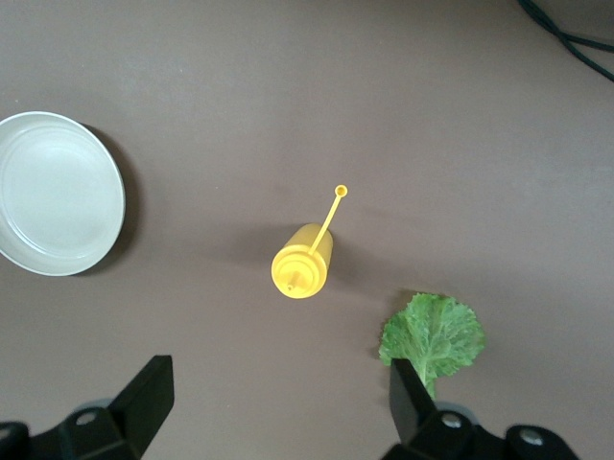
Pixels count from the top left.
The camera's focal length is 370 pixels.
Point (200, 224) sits 46.2 cm from the camera.
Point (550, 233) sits 42.4 cm from the camera.
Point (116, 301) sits 49.0 cm from the camera.
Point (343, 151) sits 43.1 cm from the camera.
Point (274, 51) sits 42.1 cm from the camera.
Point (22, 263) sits 46.9 cm from the camera.
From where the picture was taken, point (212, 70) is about 43.0 cm away.
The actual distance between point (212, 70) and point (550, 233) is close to 43.4 cm.
